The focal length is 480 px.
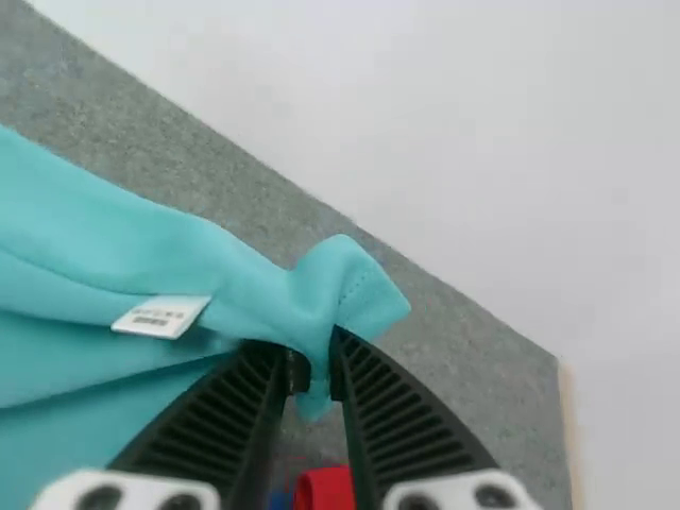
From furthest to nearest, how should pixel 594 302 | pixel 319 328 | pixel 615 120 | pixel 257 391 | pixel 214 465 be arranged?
pixel 594 302
pixel 615 120
pixel 319 328
pixel 257 391
pixel 214 465

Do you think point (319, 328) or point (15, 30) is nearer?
point (319, 328)

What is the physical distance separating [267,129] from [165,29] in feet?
0.47

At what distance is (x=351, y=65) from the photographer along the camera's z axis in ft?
1.60

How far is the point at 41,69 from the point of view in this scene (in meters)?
0.48

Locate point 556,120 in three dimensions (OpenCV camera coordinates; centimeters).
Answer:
(20.6, -13.5, 48.1)

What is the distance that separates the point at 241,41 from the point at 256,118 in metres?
0.09

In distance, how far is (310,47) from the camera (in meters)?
0.49

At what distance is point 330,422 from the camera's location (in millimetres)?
447

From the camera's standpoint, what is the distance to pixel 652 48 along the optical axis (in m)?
0.41

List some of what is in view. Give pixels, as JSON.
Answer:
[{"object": "teal shirt", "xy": [319, 287]}, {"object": "white label", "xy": [159, 316]}]

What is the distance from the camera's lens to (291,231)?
55.3 cm

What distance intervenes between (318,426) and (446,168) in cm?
31.2

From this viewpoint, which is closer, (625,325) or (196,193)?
(196,193)

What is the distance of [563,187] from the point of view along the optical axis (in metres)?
0.53

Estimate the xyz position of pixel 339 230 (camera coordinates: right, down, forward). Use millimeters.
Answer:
(-13, -32, 601)

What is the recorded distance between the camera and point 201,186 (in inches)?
20.25

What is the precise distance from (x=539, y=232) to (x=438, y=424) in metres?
0.54
